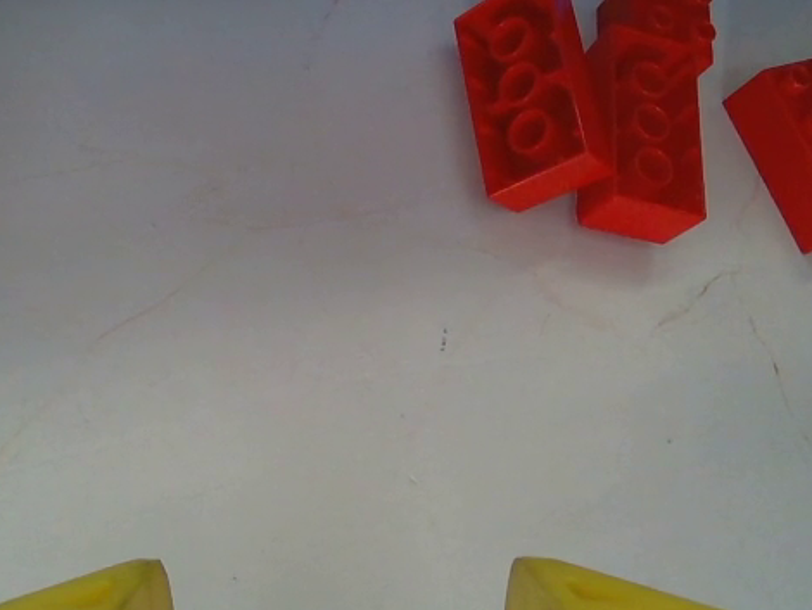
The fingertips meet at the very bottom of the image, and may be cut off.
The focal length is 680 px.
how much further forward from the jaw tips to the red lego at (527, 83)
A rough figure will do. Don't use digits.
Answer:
one hundred forty-seven millimetres
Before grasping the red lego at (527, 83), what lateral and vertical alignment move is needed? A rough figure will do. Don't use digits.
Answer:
right by fifty-seven millimetres, then up by fifty-four millimetres
